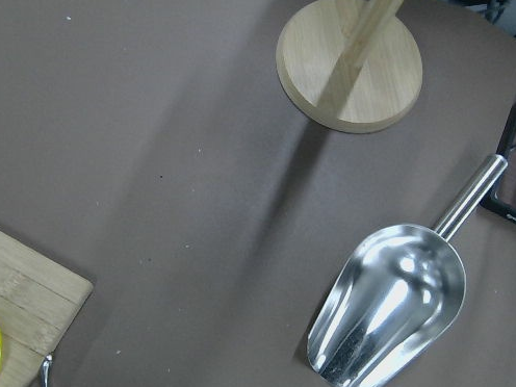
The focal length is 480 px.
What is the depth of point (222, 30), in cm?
47.9
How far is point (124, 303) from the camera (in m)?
0.397
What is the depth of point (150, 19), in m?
0.472
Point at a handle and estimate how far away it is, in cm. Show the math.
Location: (494, 163)
Edge pixels: (440, 234), (501, 156)
Apparent size = √((501 - 440)² + (234 - 156)²) = 99 px
True size ≈ 8.4 cm
Depth = focal length · true size / apparent size = 480 · 8.4 / 99 = 40.7 cm
